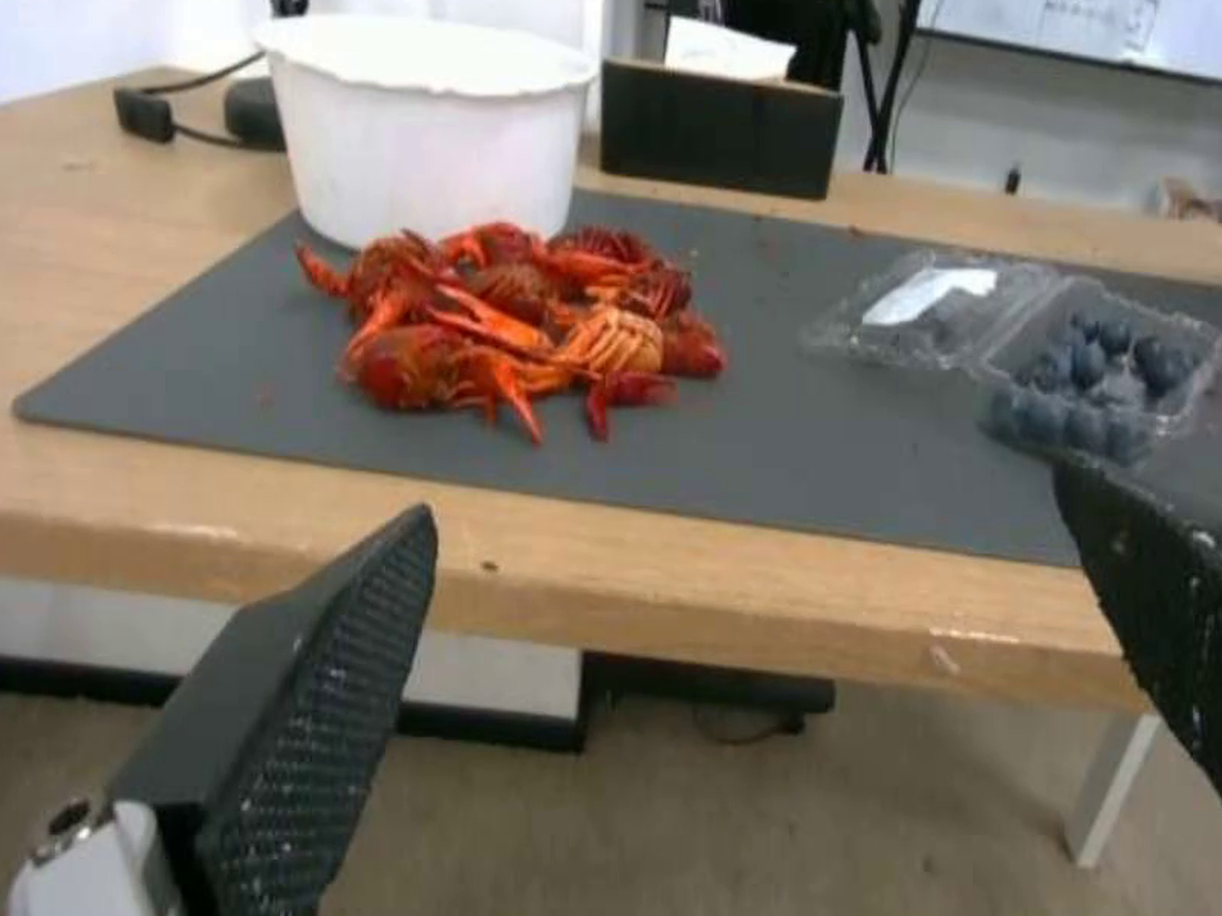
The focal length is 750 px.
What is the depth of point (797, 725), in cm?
130.2
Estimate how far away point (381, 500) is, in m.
0.298
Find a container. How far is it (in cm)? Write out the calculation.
Location: (432, 127)
Endpoints: (283, 130), (578, 130)
Size in the image = 578 − 283 = 295 px
Actual size ≈ 18.7 cm
Distance from the camera = focal length × actual size ÷ size in the image = 750 × 18.7 ÷ 295 = 47.5 cm
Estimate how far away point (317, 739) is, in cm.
8.4
